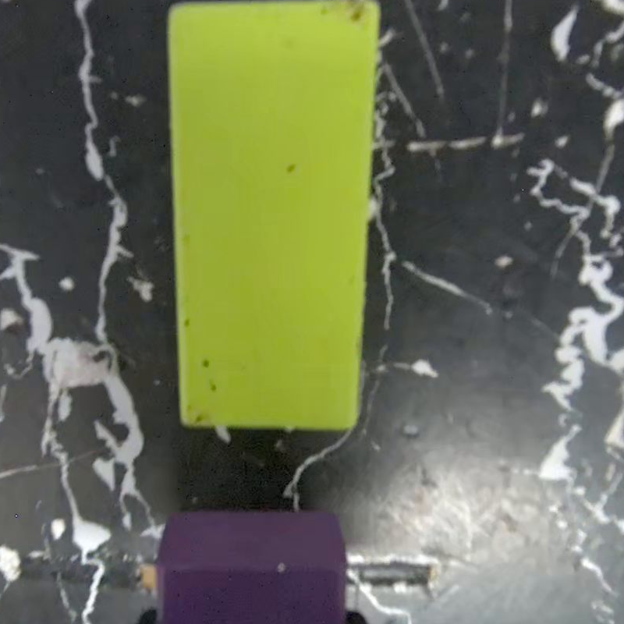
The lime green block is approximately 0.029 meters in width.
